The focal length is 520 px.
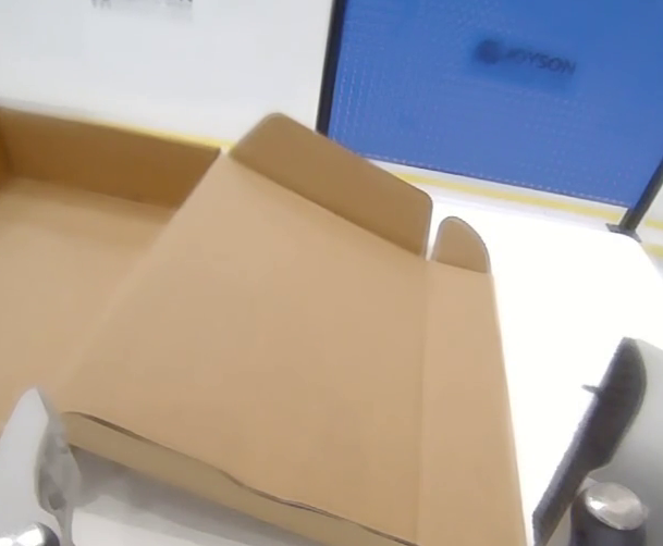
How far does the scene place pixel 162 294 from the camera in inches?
12.44

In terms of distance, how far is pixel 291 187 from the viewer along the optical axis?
48.2 centimetres

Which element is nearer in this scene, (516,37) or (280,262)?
(280,262)

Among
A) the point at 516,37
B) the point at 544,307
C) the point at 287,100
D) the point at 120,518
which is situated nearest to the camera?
the point at 120,518

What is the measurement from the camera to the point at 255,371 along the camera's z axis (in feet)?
0.98

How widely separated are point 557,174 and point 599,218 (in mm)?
337

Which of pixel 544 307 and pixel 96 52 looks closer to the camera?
pixel 544 307

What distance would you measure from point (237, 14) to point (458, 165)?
3.659 feet

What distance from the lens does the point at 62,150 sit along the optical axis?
0.50 meters

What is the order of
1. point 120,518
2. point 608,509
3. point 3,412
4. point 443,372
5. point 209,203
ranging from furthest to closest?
point 209,203
point 443,372
point 3,412
point 120,518
point 608,509

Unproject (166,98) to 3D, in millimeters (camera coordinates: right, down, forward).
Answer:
(-733, -747, 2428)

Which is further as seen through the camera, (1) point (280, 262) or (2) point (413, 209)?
(2) point (413, 209)

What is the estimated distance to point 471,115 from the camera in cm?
236.4

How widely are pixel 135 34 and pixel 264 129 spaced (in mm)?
2129

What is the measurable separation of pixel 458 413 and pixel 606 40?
7.487 ft

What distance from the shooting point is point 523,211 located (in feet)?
8.32

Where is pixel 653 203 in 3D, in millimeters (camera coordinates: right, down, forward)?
(1517, -324, 2539)

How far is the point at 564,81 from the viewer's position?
2.25 meters

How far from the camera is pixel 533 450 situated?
343 mm

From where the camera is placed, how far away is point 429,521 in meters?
0.28

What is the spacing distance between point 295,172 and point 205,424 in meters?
0.28

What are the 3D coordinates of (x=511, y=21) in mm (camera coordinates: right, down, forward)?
(672, -942, 2140)

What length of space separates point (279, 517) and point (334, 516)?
0.03 metres
